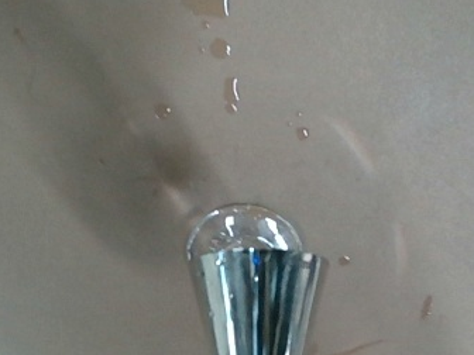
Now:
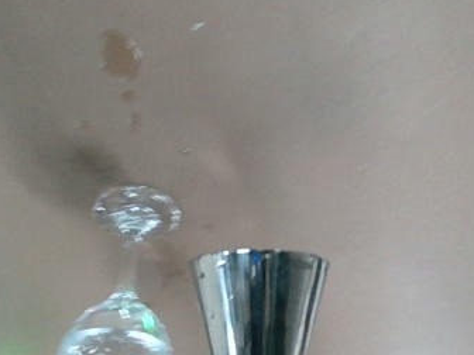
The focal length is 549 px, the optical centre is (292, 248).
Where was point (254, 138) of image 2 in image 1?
[399, 92]
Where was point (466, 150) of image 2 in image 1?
out of view
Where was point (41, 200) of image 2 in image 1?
[115, 255]
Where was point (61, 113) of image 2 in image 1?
[131, 98]
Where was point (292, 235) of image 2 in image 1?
[463, 258]
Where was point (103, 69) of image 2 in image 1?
[182, 10]
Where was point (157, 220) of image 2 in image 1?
hidden
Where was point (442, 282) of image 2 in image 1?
out of view
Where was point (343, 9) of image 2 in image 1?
out of view
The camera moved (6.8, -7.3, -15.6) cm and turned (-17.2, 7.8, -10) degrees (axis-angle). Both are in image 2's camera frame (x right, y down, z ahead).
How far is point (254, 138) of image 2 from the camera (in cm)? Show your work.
Match in image 1: (399, 92)
Lens distortion: small
Corrected for the turn = (399, 92) rotated by (17.2, -7.8, 10) degrees = (376, -84)
Disparity in y = -84 - 138 = -222 px
Pixels from centre = -84 - 248 = -332 px
Depth = (focal length · move down - pixels from centre · move ahead) / disparity = (549 · (-7.3) - (-332) · (-15.6)) / (-222) = (-4007.7 - 5179.2) / (-222) = -9186.9 / (-222) = 41.4 cm
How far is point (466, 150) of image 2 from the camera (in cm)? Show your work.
Match in image 1: out of view, so can't triangulate
Depth by eye ≈ 43.0 cm
